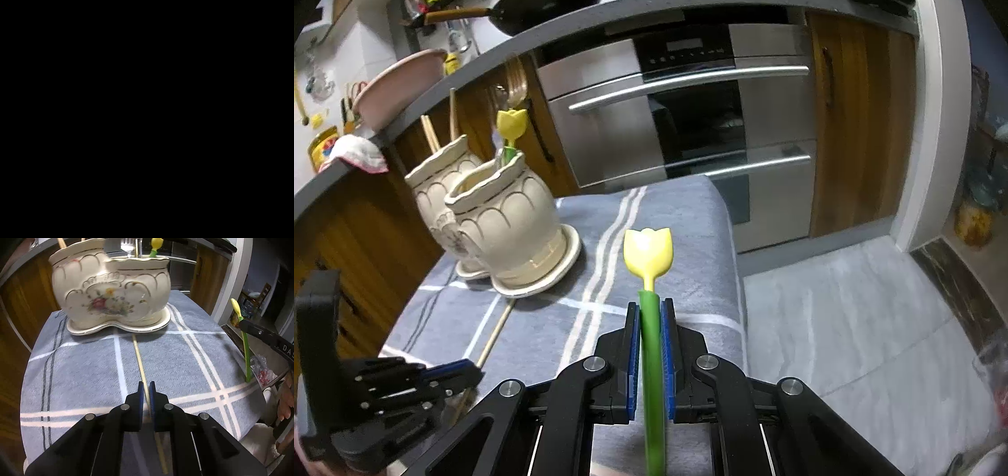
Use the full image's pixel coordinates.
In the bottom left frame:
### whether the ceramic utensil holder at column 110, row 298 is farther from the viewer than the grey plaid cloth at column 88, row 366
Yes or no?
no

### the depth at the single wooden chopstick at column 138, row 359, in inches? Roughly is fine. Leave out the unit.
6

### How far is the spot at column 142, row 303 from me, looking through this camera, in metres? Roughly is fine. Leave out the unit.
0.12

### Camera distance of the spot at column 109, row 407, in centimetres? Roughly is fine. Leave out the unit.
11

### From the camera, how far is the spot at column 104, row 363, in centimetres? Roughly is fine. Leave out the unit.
15

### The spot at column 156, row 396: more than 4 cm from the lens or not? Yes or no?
yes

